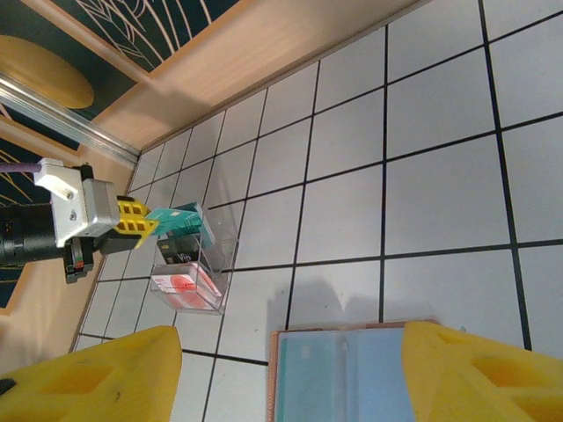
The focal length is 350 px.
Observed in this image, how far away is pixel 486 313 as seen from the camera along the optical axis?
0.239 m

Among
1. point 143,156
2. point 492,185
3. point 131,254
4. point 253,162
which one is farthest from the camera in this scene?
point 143,156

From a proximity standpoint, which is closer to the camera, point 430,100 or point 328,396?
point 328,396

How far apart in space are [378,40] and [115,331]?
579 millimetres

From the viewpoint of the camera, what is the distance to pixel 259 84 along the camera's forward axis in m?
0.578

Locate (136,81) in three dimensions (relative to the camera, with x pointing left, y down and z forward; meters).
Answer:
(0.268, -0.248, 0.640)

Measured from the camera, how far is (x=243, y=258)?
16.89 inches

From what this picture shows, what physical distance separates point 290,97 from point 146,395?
47.3 centimetres

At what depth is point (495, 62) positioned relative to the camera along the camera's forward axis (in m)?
0.308

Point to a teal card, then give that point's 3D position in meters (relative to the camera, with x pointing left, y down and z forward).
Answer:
(174, 214), at (0.132, 0.000, 0.431)

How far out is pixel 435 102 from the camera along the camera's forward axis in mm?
333

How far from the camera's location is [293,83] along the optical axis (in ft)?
1.664

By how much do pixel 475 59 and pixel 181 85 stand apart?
48.7 centimetres

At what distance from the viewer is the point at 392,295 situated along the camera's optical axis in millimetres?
287

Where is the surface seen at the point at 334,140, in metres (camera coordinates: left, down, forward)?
(-0.062, -0.087, 0.405)

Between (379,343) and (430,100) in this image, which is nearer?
(379,343)

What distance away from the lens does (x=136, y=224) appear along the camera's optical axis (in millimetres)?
382

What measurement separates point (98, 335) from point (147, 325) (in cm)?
15.7
